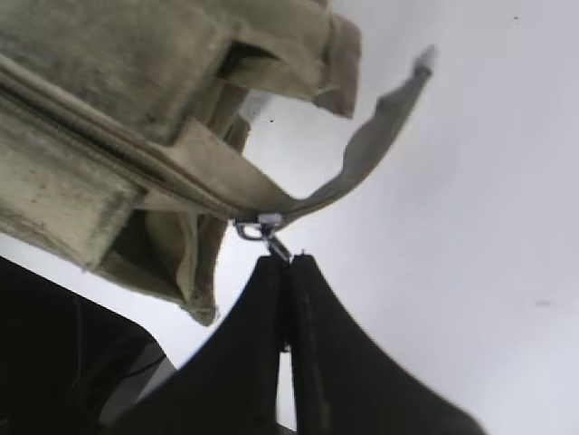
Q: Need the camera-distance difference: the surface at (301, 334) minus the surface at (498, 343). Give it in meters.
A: Around -0.26m.
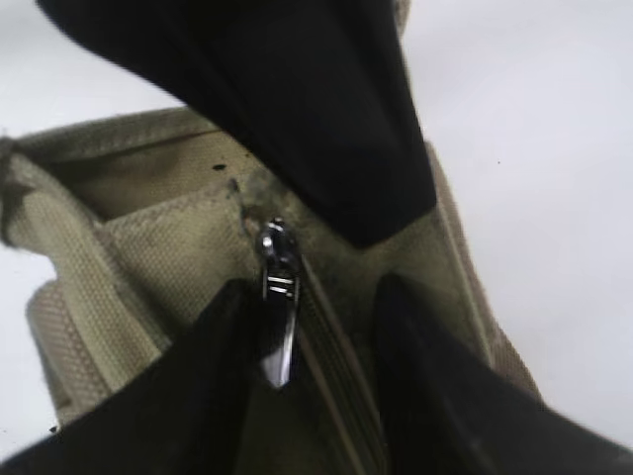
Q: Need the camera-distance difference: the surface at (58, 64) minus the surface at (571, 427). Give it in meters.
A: Around 0.24m.
